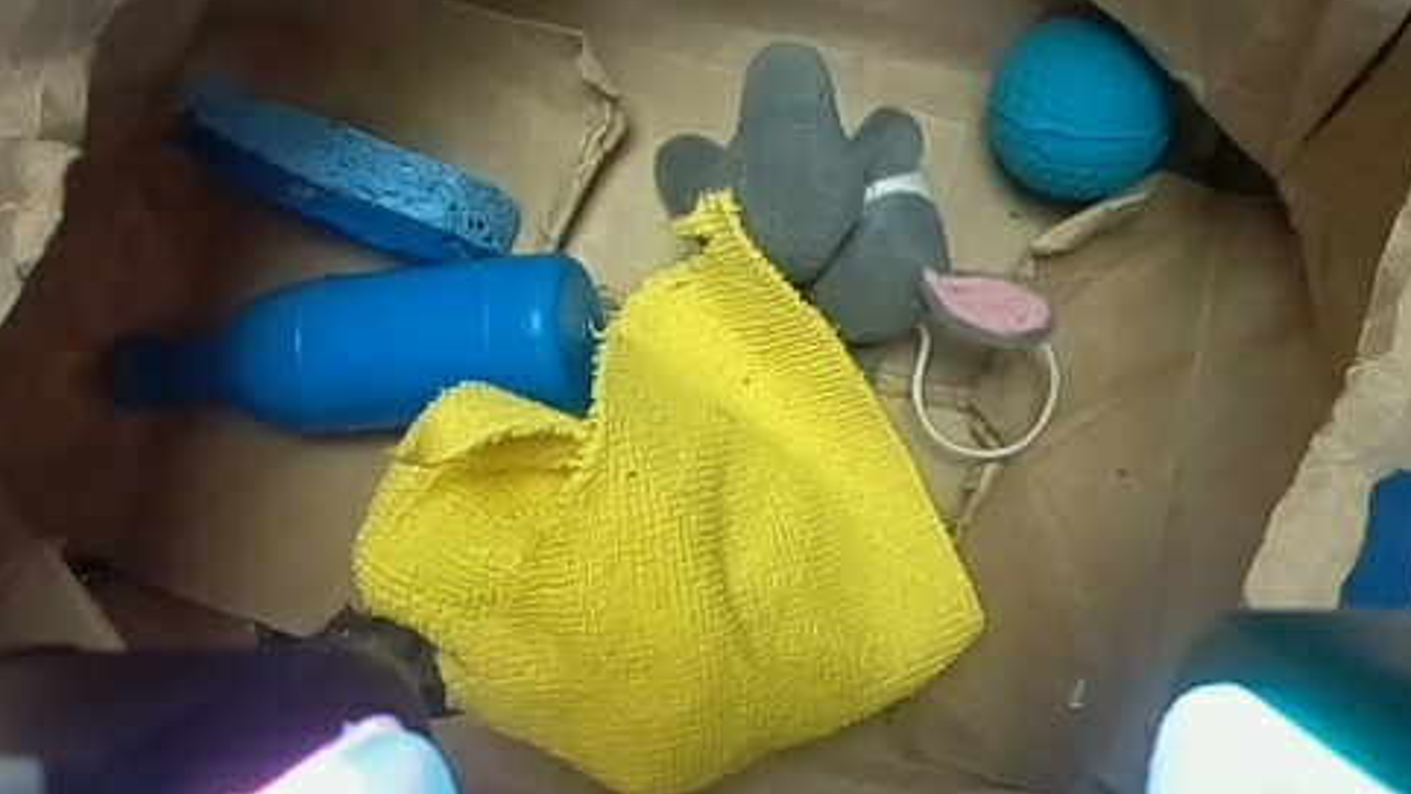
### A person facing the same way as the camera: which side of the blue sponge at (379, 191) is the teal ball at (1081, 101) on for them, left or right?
Right

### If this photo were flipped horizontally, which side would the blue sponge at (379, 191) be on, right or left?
Right

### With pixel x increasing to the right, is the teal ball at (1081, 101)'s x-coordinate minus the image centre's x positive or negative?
Positive

